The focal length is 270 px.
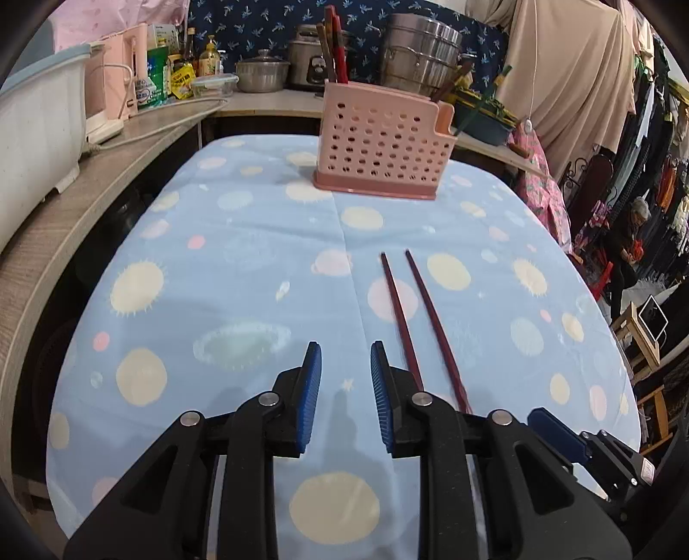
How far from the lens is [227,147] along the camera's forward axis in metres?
0.412

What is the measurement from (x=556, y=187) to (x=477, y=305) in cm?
111.0

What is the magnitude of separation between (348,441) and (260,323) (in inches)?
4.27

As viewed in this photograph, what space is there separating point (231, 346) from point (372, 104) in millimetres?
290

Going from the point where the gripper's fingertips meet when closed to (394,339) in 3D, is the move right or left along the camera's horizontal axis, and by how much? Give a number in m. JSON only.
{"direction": "right", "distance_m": 0.039}

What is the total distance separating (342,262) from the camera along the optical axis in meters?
0.253

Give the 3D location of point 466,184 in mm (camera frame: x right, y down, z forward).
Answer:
(235, -183, 453)

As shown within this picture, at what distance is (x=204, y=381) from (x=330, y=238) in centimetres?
18.4

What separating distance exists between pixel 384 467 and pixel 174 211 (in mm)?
337

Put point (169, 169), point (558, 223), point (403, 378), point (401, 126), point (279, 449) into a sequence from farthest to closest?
1. point (558, 223)
2. point (169, 169)
3. point (401, 126)
4. point (403, 378)
5. point (279, 449)

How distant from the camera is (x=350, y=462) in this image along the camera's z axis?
13.7 centimetres

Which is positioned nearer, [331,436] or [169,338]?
[331,436]

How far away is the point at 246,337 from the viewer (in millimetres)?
185

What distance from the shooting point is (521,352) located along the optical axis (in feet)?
0.692

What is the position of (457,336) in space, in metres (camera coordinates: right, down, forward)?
(0.098, 0.051, 0.215)

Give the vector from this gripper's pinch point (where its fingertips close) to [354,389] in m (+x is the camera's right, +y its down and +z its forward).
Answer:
(0.006, 0.042, 0.042)

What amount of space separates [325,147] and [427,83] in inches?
26.24

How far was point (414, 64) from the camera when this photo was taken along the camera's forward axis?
608 millimetres

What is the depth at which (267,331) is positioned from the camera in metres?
0.191

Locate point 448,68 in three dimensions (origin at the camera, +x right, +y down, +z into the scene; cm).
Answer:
(34.8, -70.7, 62.9)

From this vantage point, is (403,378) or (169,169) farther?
(169,169)

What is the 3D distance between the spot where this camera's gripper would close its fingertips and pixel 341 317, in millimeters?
81

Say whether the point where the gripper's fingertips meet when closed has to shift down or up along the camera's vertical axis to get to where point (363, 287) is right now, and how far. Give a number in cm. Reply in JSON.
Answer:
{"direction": "up", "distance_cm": 2.7}

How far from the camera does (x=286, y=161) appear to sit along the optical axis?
39.0cm

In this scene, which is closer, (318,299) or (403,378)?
(403,378)

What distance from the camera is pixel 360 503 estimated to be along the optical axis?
0.390ft

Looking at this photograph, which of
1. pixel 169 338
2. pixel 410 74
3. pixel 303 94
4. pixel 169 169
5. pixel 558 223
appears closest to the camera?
pixel 169 338
